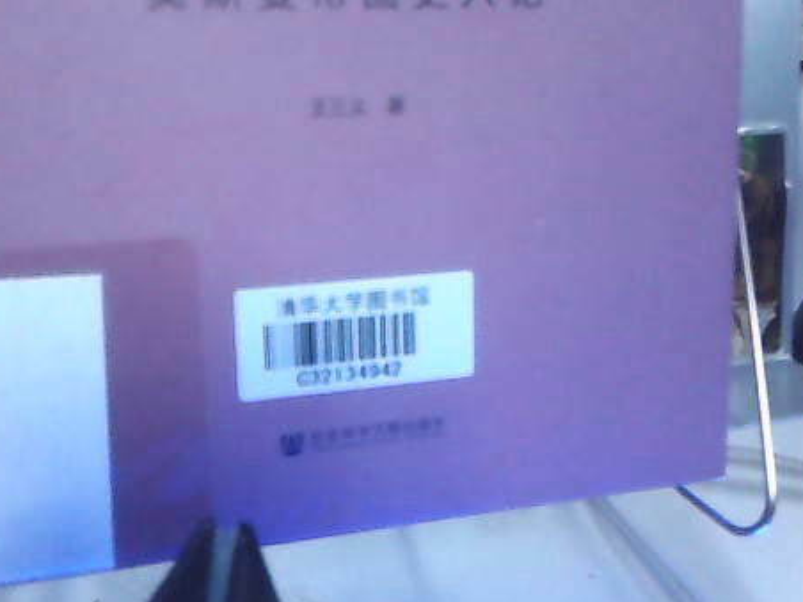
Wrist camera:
Question: if the hand moves 3 inches straight ahead, does it still fall short of the purple book seen at column 290, row 139
A: Yes
B: No
Answer: B

Question: How much should the claw move across and up or down to aim at the purple book seen at column 290, row 139?
A: 0 inches to the right, 1 inch up
B: 0 inches to the right, 1 inch down
Answer: A

